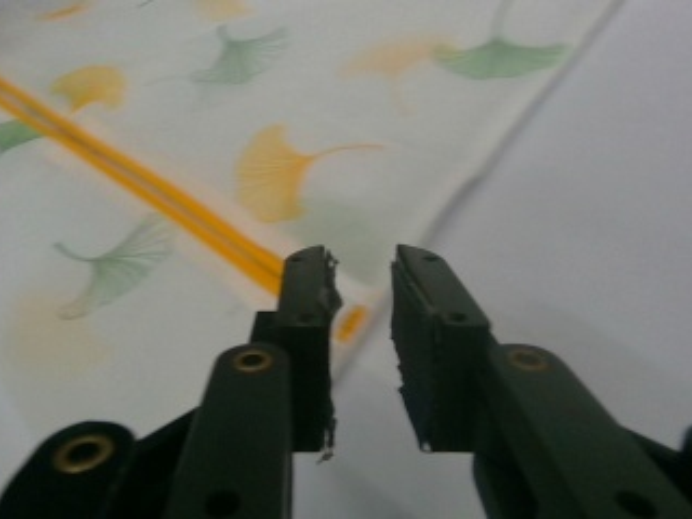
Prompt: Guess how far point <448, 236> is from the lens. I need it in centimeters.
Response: It's 16.8 centimeters away.

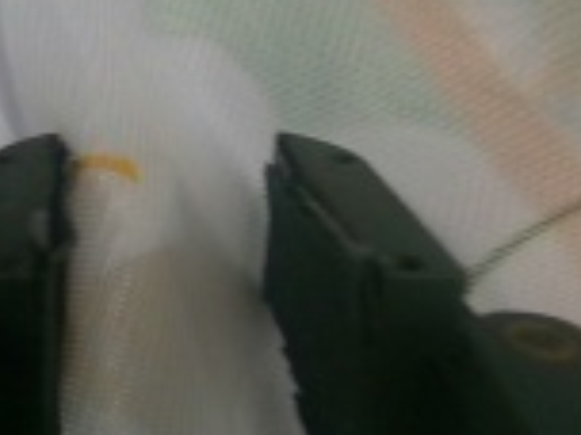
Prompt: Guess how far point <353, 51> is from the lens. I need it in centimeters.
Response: It's 12.5 centimeters away.

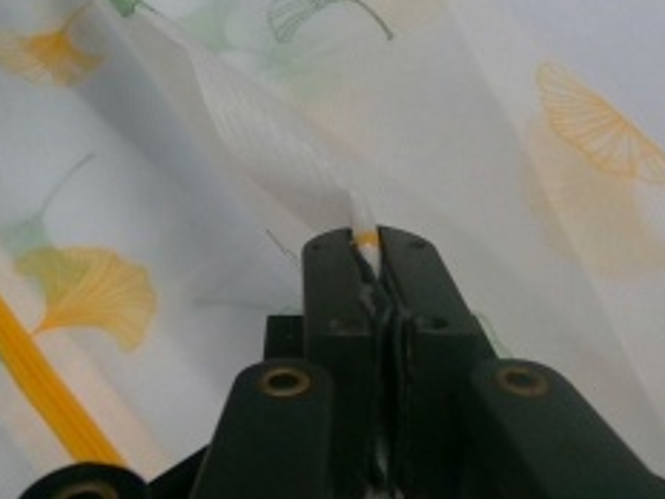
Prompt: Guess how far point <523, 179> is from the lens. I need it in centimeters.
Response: It's 21.5 centimeters away.

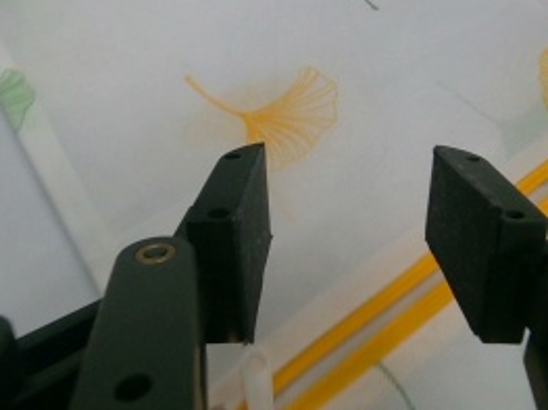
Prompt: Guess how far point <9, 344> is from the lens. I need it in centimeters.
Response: It's 6.1 centimeters away.

